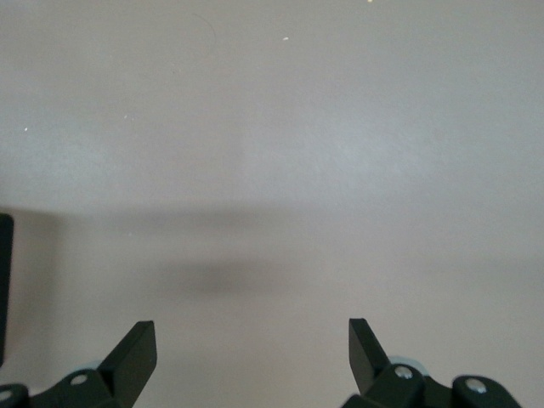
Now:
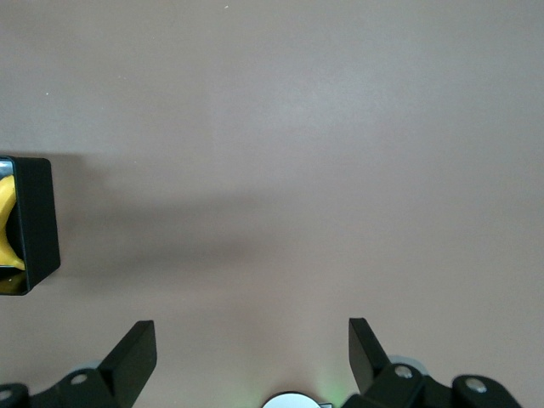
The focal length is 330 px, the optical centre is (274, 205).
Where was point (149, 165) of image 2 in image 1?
[148, 240]
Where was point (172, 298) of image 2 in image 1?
out of view
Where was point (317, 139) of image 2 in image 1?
[392, 233]
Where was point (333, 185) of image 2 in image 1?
[409, 301]
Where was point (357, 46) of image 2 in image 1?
[465, 109]
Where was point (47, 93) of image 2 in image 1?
[25, 129]
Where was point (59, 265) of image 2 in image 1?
[3, 361]
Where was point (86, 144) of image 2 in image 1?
[66, 202]
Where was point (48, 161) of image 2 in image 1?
[10, 218]
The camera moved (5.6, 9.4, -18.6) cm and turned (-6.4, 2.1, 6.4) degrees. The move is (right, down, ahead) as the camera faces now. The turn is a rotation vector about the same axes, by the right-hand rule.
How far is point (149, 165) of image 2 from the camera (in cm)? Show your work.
Match in image 1: (148, 240)
Lens distortion: small
Corrected for the turn = (148, 240) rotated by (6.4, -2.1, -6.4) degrees = (138, 218)
Parallax in y = 218 − 165 = 53 px
Pixels from centre = 218 − 205 = 13 px
Depth = (focal length × move down − pixels from centre × move ahead) / parallax = (330 × 9.4 − 13 × (-18.6)) / 53 = (3102 − (-241.8)) / 53 = 3343.8 / 53 = 63.1 cm
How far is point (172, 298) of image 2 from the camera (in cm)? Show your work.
Match in image 1: out of view, so can't triangulate
Estimated depth ≈ 67.9 cm
